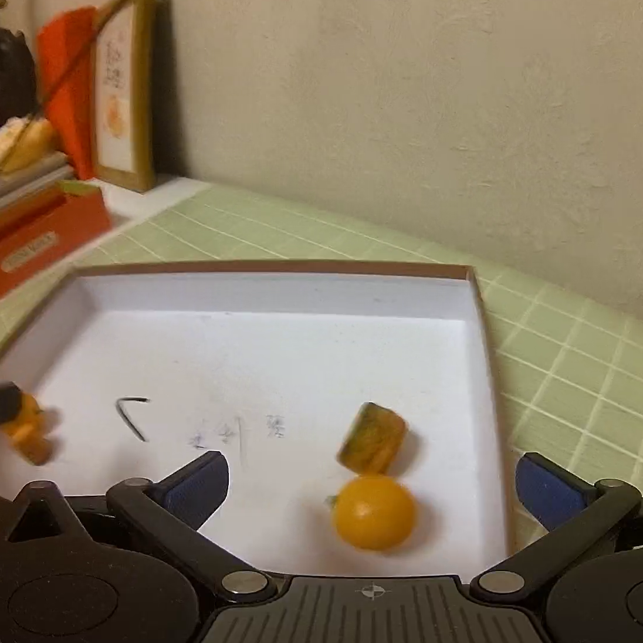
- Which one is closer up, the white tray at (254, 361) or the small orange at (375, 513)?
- The small orange.
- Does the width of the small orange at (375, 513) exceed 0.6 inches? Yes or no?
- Yes.
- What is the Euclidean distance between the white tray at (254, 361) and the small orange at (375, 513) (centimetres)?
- 15 centimetres.
